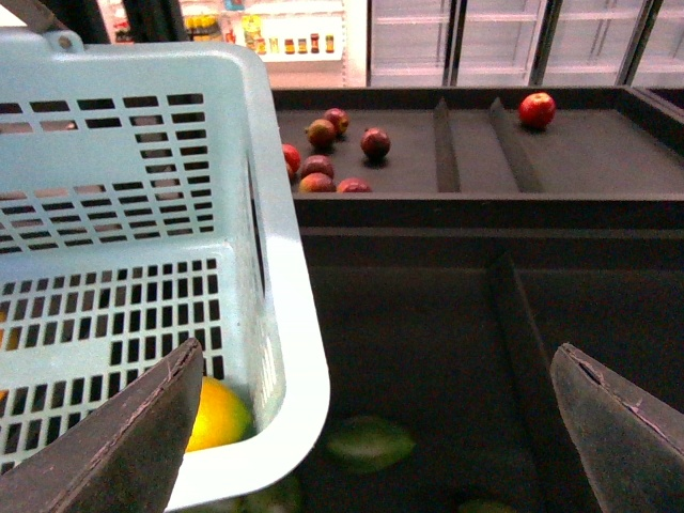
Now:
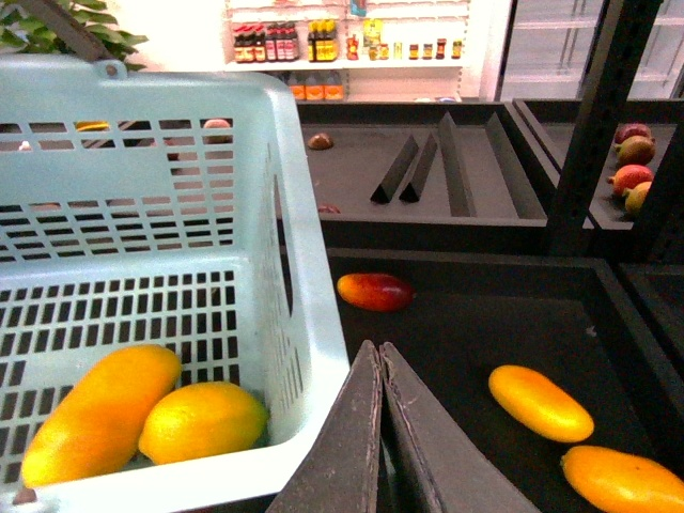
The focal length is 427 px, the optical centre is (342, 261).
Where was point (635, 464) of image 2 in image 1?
hidden
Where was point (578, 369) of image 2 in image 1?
hidden
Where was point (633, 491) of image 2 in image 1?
hidden
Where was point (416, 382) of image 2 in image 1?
on the gripper
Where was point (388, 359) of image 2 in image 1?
on the gripper
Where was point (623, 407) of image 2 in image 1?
hidden
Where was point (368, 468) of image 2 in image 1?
on the gripper
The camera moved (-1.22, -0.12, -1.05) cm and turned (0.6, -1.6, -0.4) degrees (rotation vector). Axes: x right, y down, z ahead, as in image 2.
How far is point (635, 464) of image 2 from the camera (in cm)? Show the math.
In image 1: hidden, so can't triangulate
Depth ≈ 43.4 cm
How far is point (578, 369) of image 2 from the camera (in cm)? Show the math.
In image 1: hidden, so can't triangulate
Depth ≈ 60.5 cm
